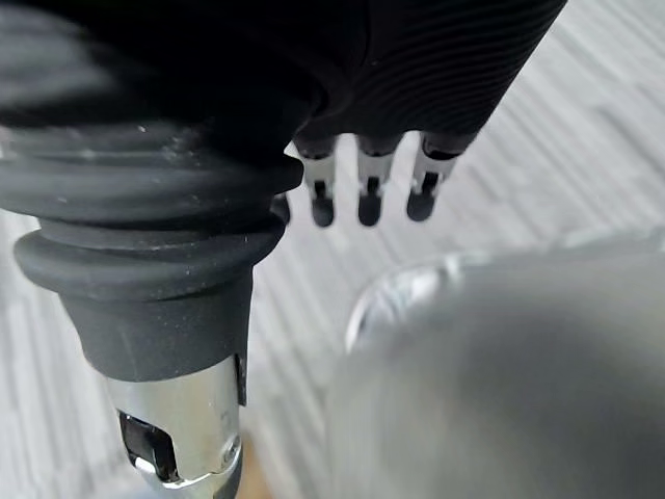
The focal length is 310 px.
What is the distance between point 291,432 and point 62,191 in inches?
26.01

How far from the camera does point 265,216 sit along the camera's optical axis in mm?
69

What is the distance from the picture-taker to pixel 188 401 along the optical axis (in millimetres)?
71

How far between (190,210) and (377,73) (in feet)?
0.24

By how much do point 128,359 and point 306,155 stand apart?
0.408 feet

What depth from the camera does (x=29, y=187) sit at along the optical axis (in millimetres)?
48

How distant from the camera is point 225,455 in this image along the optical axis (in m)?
0.09

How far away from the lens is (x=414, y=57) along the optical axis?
0.09 metres

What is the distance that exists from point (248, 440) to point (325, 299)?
0.33 m

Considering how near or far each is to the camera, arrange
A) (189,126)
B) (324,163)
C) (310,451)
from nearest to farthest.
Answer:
(189,126)
(324,163)
(310,451)

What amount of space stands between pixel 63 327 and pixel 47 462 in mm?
338

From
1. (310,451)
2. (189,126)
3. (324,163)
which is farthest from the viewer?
(310,451)

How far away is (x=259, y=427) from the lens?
0.63 metres

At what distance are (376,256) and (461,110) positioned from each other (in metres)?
0.51

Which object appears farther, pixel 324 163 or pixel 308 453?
pixel 308 453

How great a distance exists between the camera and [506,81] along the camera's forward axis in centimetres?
10.7

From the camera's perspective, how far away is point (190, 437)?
7.6cm

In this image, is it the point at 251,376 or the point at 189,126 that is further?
the point at 251,376

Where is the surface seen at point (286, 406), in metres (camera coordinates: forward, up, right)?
(0.624, -0.286, -0.077)

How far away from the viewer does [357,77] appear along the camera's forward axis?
0.259 feet

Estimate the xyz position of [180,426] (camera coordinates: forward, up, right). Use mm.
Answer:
(73, -38, -34)

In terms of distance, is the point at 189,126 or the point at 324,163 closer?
the point at 189,126

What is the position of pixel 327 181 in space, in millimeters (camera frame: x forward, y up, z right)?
(176, 46, 2)
